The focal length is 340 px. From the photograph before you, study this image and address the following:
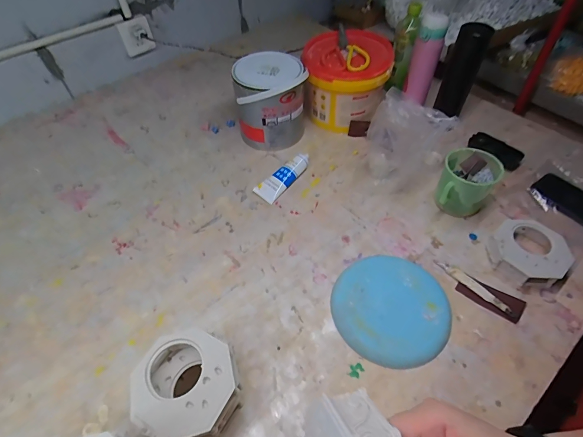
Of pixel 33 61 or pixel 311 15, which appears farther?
pixel 311 15

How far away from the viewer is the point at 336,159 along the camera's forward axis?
80.7 centimetres

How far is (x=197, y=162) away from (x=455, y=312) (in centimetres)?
62.0

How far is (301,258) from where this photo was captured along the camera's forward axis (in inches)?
24.60

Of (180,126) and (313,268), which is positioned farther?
(180,126)

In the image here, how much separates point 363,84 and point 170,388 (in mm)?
677

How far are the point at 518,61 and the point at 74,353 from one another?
131.9cm

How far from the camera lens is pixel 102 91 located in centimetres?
100.4

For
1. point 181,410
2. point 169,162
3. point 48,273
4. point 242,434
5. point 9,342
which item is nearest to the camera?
point 181,410

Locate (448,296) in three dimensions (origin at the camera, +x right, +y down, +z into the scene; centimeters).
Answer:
(26.7, 13.3, 57.3)

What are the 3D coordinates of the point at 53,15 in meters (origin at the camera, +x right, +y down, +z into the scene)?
(-0.614, -0.525, 0.869)

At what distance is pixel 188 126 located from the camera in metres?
0.884

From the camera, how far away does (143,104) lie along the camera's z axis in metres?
0.978

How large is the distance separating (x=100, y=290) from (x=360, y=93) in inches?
26.29

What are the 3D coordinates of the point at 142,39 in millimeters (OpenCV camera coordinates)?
(-446, -534, 1008)

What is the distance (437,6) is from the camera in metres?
1.001

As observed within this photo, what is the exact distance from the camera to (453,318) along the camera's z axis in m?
0.549

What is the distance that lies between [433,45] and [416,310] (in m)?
0.623

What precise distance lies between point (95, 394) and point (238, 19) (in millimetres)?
1225

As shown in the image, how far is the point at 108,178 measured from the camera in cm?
77.4

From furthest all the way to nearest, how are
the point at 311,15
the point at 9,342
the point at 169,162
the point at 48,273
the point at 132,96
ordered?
the point at 311,15 → the point at 132,96 → the point at 169,162 → the point at 48,273 → the point at 9,342

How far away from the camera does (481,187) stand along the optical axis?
0.615 meters

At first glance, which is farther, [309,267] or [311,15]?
[311,15]
